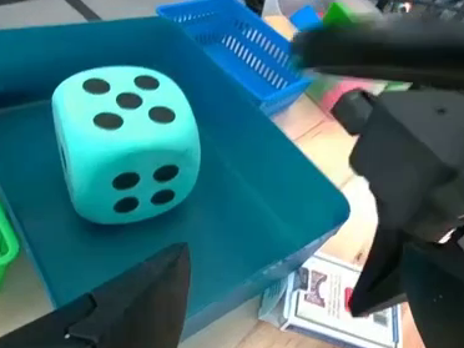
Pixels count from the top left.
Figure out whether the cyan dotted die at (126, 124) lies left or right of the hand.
left
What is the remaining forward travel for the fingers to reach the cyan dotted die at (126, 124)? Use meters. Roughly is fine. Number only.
0.14
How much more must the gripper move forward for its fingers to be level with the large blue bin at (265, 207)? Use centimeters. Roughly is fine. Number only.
24
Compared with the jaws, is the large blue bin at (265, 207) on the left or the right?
left
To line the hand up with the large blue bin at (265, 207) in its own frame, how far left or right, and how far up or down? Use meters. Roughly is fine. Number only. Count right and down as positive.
[-0.01, 0.08]
